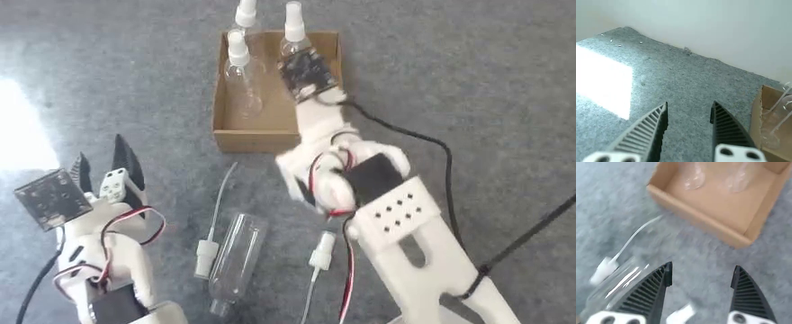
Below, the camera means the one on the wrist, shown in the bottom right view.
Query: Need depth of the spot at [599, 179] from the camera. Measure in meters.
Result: 0.323 meters.
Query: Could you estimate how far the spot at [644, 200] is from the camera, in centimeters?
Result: 30.9 centimeters.
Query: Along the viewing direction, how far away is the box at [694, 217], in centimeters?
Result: 26.3 centimeters.
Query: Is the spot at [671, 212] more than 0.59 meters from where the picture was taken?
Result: No.
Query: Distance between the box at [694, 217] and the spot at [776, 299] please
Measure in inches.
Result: 7.8 inches.
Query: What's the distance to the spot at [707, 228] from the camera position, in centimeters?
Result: 27.5 centimeters.
